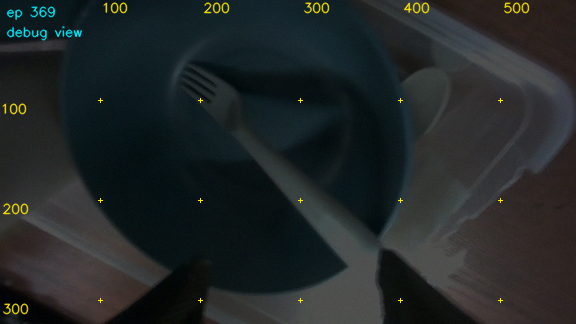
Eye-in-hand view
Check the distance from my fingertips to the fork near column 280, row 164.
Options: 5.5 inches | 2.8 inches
2.8 inches
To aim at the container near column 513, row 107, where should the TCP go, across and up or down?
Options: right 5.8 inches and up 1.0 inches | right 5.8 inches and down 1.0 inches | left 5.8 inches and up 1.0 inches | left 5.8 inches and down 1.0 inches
right 5.8 inches and up 1.0 inches
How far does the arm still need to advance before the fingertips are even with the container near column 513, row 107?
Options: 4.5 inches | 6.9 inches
4.5 inches
